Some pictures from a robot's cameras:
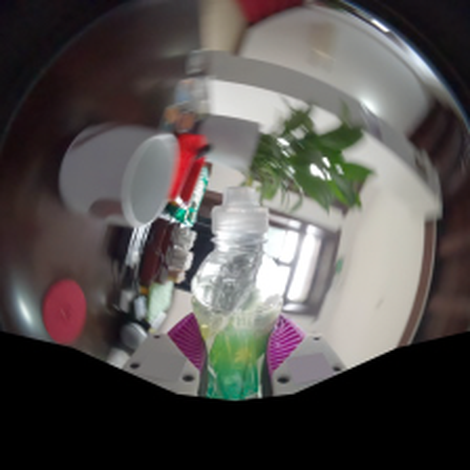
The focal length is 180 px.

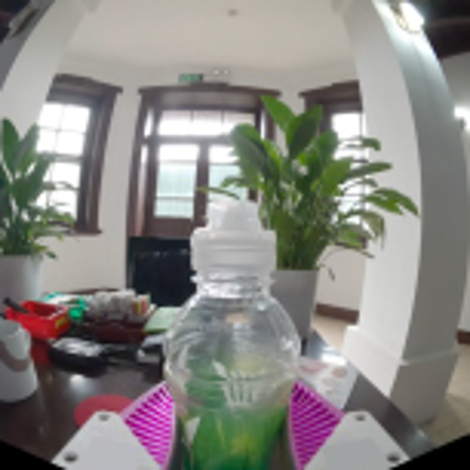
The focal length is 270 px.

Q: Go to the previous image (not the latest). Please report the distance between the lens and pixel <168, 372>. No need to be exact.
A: approximately 0.06 m
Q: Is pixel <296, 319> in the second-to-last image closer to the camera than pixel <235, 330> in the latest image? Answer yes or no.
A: no
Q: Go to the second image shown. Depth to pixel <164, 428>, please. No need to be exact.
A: approximately 0.08 m
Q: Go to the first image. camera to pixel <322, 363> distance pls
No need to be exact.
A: approximately 0.06 m
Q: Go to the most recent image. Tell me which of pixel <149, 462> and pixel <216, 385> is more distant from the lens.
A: pixel <216, 385>
